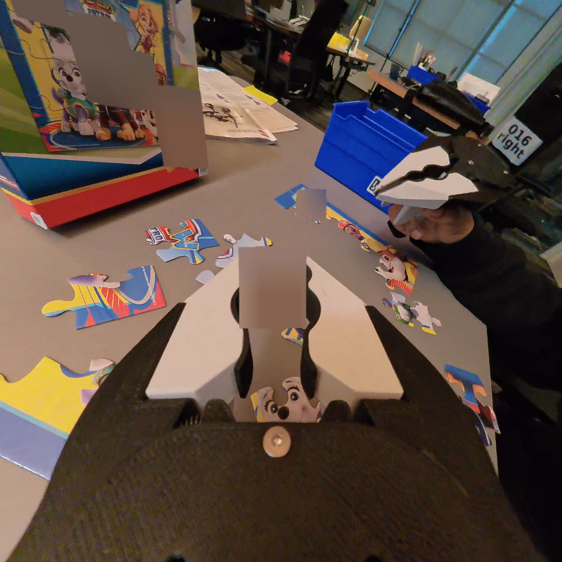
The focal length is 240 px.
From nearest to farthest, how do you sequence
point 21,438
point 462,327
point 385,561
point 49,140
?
point 385,561
point 21,438
point 49,140
point 462,327

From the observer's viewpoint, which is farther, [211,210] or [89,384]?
[211,210]

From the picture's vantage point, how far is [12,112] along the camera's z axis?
0.477 ft

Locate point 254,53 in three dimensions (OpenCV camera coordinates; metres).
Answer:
(-0.273, -2.324, 2.407)

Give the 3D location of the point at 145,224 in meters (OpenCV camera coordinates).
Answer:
(-0.134, -0.056, 0.234)

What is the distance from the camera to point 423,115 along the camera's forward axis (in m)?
1.326

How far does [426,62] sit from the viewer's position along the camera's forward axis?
6.187ft

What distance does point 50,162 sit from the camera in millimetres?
169

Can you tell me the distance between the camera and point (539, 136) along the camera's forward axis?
0.214 m

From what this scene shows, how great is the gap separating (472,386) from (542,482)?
8.5 centimetres

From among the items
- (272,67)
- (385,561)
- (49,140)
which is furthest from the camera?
(272,67)

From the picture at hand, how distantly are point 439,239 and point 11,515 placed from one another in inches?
16.22

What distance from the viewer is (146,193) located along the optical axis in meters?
0.242

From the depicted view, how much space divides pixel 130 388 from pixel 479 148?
354mm

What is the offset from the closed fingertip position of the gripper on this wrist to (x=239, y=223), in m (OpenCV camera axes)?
(-0.050, -0.055, 0.132)

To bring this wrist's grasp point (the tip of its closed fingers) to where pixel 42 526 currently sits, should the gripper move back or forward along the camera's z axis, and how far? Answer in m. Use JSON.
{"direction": "back", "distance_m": 0.111}

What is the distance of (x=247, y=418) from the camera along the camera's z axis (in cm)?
16.3

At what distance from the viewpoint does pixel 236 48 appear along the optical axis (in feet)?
7.529

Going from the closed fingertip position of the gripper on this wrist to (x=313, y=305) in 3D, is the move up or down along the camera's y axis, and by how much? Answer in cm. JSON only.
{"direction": "down", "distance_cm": 2.5}

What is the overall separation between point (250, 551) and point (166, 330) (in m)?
0.062

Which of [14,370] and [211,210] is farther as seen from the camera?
[211,210]

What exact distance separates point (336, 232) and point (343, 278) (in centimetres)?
9.0

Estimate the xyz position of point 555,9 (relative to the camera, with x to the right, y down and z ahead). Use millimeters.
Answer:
(4359, -4308, 3737)

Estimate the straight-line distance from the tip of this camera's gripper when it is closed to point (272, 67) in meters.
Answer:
2.544

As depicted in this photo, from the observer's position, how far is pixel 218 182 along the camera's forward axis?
0.321 m

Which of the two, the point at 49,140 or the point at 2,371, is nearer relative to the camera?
the point at 2,371

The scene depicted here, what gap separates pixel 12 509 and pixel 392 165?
514mm
